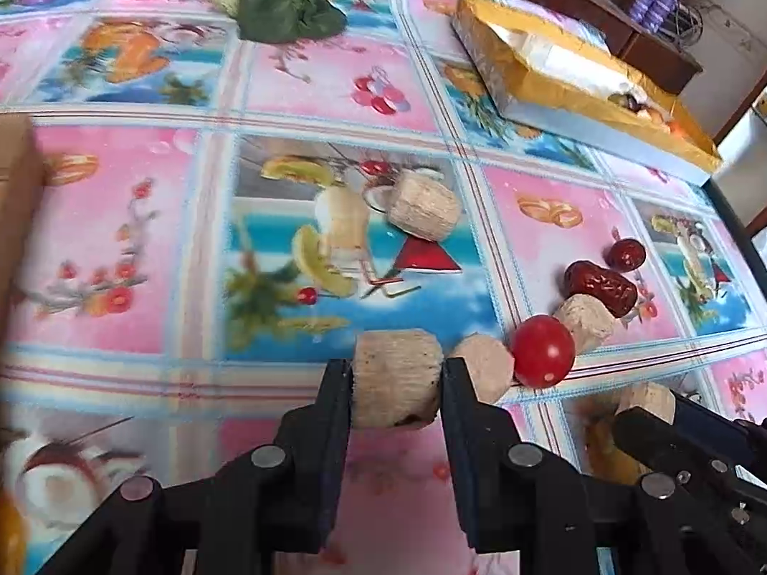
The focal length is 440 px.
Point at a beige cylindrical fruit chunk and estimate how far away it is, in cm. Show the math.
Position in the image: (396, 366)
Edges: (398, 331), (398, 425)
Span in pixels = 425 - 331 = 94 px
True span: about 2.6 cm
Depth = focal length * true span / span in pixels = 440 * 2.6 / 94 = 12.2 cm
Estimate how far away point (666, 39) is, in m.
1.219
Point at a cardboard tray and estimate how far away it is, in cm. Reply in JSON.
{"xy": [532, 98], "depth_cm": 30.0}
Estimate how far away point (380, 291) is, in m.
0.191
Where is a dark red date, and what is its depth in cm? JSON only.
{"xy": [583, 276], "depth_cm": 21.1}
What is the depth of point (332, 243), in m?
0.198
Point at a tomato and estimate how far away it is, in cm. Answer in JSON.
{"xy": [543, 350], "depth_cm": 16.7}
